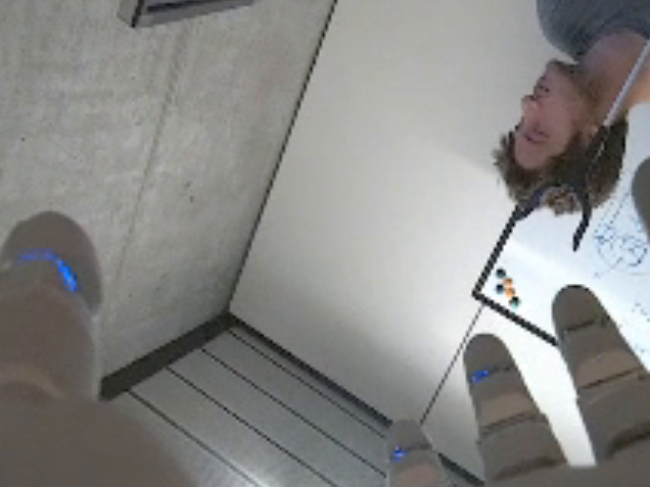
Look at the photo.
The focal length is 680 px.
Camera-to-point (409, 87) range?

2.36 meters

Camera-to-point (274, 442) range?

2.22 meters

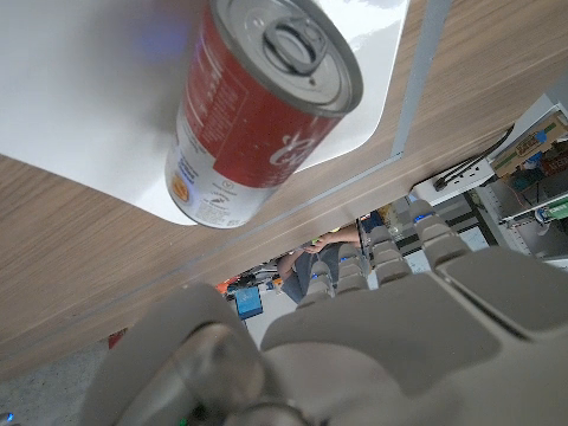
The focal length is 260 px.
Camera-to-point (433, 143) range?

0.41 meters

Camera-to-point (367, 26) range?

0.15 meters

